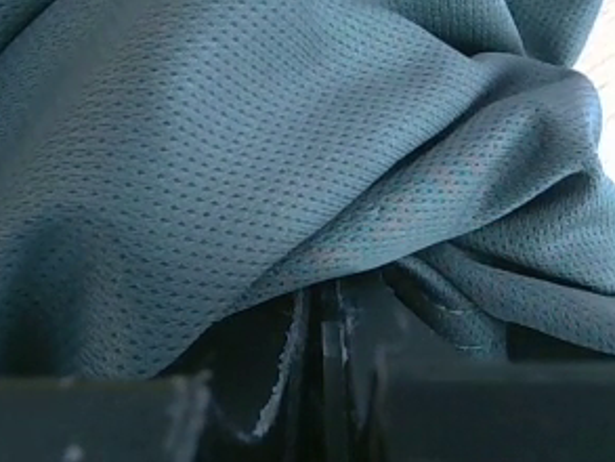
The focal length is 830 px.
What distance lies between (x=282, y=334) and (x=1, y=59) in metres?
0.046

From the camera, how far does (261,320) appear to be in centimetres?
9.5

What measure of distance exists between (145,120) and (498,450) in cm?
6.4

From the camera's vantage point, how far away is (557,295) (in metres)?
0.130

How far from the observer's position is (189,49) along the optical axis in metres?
0.090

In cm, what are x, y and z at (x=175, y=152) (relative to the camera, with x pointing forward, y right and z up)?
(9.0, -1.4, 0.9)

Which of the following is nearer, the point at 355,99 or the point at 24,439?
the point at 24,439

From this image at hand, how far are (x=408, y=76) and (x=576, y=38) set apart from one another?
0.062 metres

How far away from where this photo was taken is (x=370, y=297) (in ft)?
0.335

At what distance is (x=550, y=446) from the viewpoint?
0.108ft

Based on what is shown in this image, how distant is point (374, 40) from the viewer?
0.349ft

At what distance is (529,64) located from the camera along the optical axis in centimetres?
12.8

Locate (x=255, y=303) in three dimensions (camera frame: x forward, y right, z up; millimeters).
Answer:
(99, -6, -8)

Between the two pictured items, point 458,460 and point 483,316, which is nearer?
point 458,460

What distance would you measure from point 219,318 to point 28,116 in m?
0.031

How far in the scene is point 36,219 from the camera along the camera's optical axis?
8.9 cm

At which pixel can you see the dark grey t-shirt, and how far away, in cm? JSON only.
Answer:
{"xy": [257, 43], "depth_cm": 9.4}
